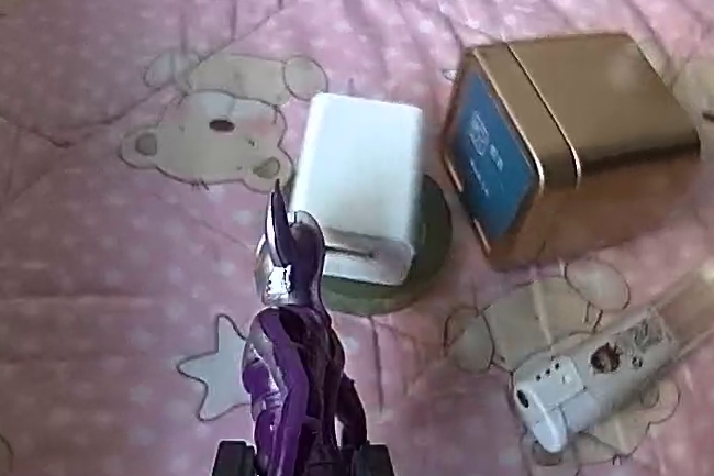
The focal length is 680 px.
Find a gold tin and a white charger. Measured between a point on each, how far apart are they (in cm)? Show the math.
Gold tin: pixel (581, 132), depth: about 14.6 cm
White charger: pixel (361, 174), depth: about 15.8 cm
Offset across the image: about 5.2 cm
Depth offset = 15.8 - 14.6 = 1.2 cm
Total distance = sqrt(offset across the image^2 + depth offset^2) = sqrt(5.2^2 + 1.2^2) = 5.3 cm
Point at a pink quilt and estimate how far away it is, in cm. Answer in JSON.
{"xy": [43, 174], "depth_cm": 19.3}
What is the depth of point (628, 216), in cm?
16.9
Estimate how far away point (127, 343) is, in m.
0.169
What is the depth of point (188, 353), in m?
0.168
